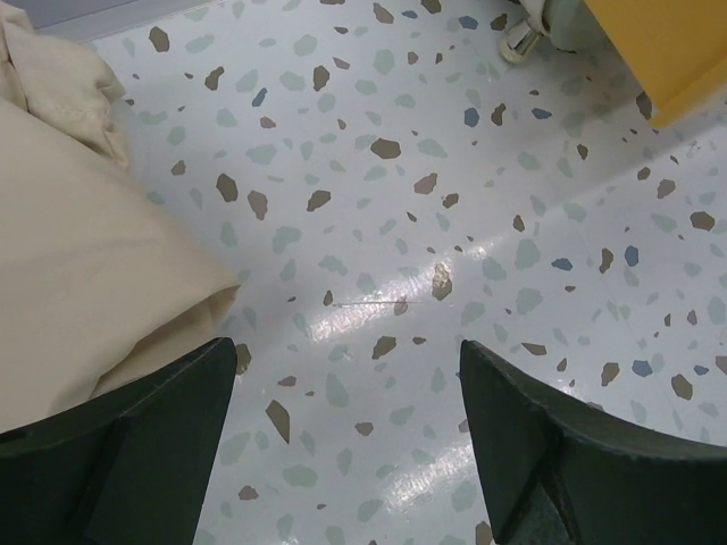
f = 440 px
which farther the point at (694, 220) vs the point at (239, 372)	the point at (694, 220)
depth at the point at (259, 312)	282 millimeters
the point at (588, 316) distance from viewpoint	313 millimeters
depth reading for the point at (606, 275)	321 millimeters
